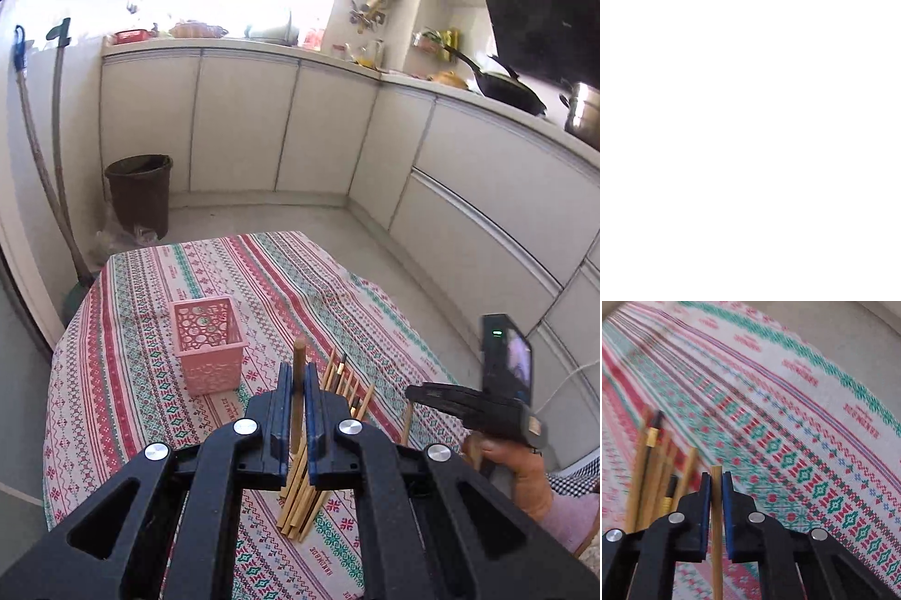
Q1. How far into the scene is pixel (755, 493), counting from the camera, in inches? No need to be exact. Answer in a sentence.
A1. In this image, the depth of pixel (755, 493) is roughly 6 inches.

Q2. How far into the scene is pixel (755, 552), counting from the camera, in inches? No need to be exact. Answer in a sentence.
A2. In this image, the depth of pixel (755, 552) is roughly 3 inches.

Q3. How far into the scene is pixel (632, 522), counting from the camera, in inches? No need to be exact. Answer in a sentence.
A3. In this image, the depth of pixel (632, 522) is roughly 7 inches.

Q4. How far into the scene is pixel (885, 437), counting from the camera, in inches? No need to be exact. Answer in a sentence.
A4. In this image, the depth of pixel (885, 437) is roughly 6 inches.

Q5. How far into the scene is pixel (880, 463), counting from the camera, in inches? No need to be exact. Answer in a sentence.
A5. In this image, the depth of pixel (880, 463) is roughly 6 inches.

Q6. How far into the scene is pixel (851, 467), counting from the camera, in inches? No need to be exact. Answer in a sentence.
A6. In this image, the depth of pixel (851, 467) is roughly 6 inches.

